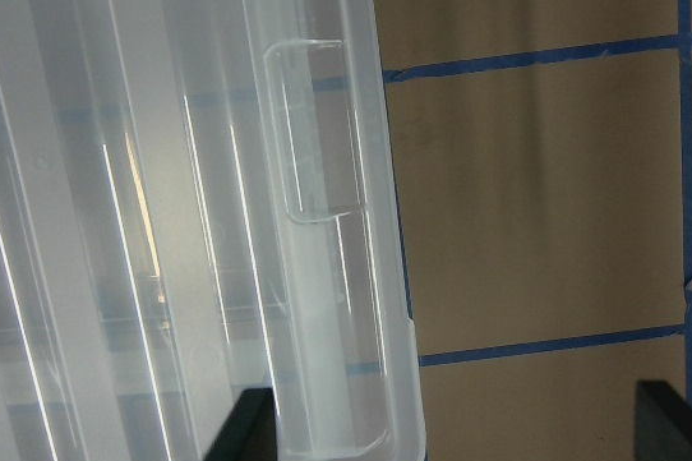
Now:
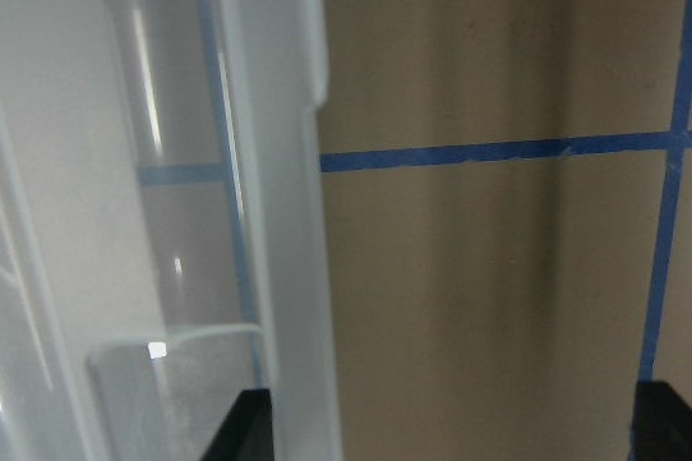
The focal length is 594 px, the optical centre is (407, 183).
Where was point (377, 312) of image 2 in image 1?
[477, 184]
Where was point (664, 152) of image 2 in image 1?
[676, 50]
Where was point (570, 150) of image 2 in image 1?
[607, 51]
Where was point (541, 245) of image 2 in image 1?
[594, 126]
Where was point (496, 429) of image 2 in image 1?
[574, 286]
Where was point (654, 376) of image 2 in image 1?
out of view
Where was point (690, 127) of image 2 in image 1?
out of view
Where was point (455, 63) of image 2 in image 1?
out of view
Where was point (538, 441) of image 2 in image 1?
[608, 297]
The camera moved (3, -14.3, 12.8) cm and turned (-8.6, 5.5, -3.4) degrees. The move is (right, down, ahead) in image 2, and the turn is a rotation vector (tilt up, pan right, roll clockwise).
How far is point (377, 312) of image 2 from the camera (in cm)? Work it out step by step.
In image 1: (477, 184)
Lens distortion: small
Corrected for the turn = (477, 184) rotated by (8.6, -5.5, 3.4) degrees = (423, 97)
Shift in y = 97 − 312 = -215 px
Pixels from centre = 97 − 183 = -86 px
Depth = (focal length × move down − pixels from centre × move ahead) / shift = (594 × (-14.3) − (-86) × 12.8) / (-215) = (-8494.2 − (-1100.8)) / (-215) = -7393.4 / (-215) = 34.4 cm
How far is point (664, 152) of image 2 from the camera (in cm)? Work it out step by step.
In image 1: (676, 50)
Lens distortion: small
Corrected for the turn = (676, 50) rotated by (8.6, -5.5, 3.4) degrees = (630, -25)
Shift in y = -25 − 152 = -177 px
Pixels from centre = -25 − 183 = -208 px
Depth = (focal length × move down − pixels from centre × move ahead) / shift = (594 × (-14.3) − (-208) × 12.8) / (-177) = (-8494.2 − (-2662.4)) / (-177) = -5831.8 / (-177) = 32.9 cm
